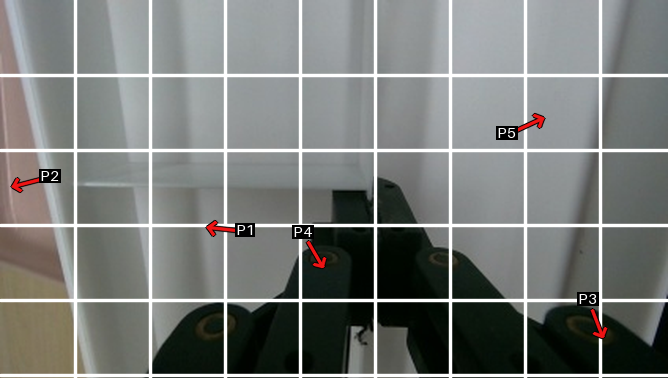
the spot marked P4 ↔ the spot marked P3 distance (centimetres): 4.9
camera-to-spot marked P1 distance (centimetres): 17.0
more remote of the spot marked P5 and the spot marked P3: spot marked P5
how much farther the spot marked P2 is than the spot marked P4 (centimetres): 10.7
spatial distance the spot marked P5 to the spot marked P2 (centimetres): 26.7
